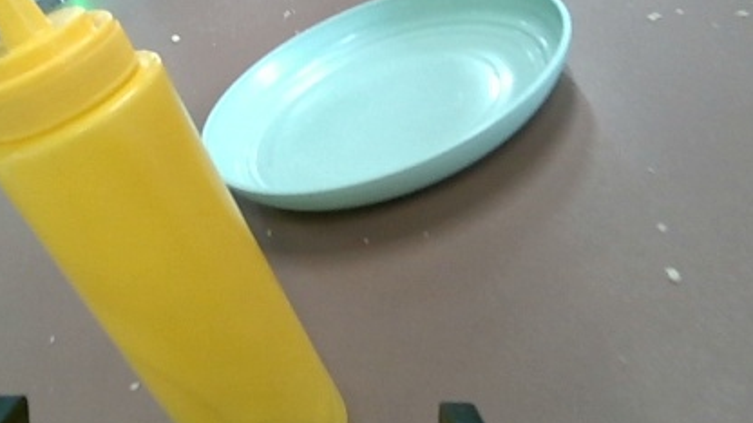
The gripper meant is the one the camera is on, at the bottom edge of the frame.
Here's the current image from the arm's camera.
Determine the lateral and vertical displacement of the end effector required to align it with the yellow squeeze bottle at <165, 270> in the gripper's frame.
left by 0.7 inches; up by 1.3 inches
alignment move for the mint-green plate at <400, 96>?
right by 2.9 inches; up by 2.7 inches
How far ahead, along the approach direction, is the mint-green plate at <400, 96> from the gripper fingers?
8.9 inches
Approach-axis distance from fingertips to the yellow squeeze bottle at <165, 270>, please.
0.2 inches
